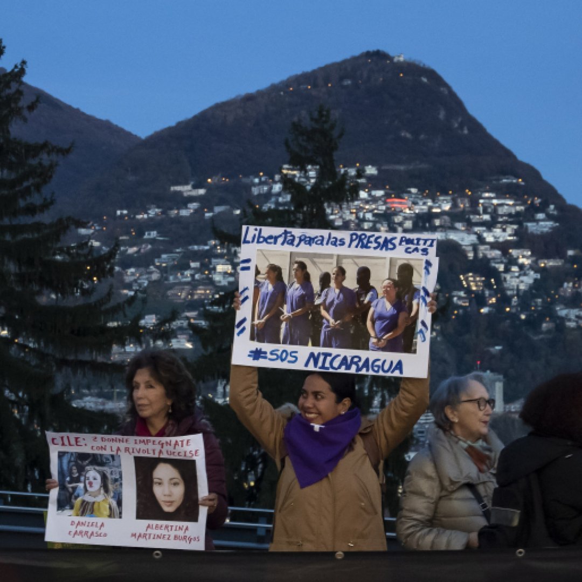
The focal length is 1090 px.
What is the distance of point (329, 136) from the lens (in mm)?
26484

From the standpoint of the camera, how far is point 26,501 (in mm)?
15016

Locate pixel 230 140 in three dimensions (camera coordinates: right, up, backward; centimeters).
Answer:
(-394, 979, -7050)

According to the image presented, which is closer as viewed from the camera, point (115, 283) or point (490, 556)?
point (490, 556)

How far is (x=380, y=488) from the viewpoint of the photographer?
425 centimetres

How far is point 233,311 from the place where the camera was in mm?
22125

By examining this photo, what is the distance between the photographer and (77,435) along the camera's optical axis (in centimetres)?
369

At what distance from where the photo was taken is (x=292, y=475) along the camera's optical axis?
13.8 ft

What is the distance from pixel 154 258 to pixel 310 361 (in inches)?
1696

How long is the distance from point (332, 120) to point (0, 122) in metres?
8.26

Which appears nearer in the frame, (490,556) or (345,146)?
(490,556)

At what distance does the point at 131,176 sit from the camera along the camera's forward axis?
207ft

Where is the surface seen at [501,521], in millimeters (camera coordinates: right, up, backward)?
(655, -717, -3379)

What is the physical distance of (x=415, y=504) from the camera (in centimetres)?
412

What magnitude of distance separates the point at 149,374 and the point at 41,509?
3890mm

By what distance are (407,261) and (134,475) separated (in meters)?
1.38

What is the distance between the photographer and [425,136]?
72.6m

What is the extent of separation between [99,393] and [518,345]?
1599 centimetres

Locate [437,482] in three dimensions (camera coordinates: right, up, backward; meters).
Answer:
(0.56, -0.73, -4.15)

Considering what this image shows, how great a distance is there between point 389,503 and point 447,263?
2505 cm

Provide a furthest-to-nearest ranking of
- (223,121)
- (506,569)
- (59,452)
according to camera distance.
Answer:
(223,121)
(59,452)
(506,569)

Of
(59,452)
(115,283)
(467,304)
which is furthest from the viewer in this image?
(467,304)

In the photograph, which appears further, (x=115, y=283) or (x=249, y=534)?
(x=115, y=283)
